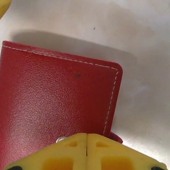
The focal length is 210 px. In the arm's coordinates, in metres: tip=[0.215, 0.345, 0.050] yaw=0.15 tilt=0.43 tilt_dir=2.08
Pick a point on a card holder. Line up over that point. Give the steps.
Card holder: at (55, 96)
Spot straight below the gripper: (93, 126)
Offset right in the picture: about -0.022 m
Offset up in the picture: about 0.016 m
Picture right, in the arm's axes = (cos(yaw), sin(yaw)) = (cos(0.15), sin(0.15)) = (0.989, 0.149)
Picture up, in the arm's axes = (-sin(yaw), cos(yaw)) = (-0.149, 0.989)
Move = offset right * picture right + offset up * picture up = -0.022 * (0.989, 0.149) + 0.016 * (-0.149, 0.989) = (-0.024, 0.013) m
Goal = tip + move = (0.215, 0.345) + (-0.024, 0.013) = (0.191, 0.358) m
Length of the move = sqrt((-0.024)^2 + 0.013^2) = 0.027 m
Lined up to begin with (within 0.02 m)? 0.027 >= 0.02, so no
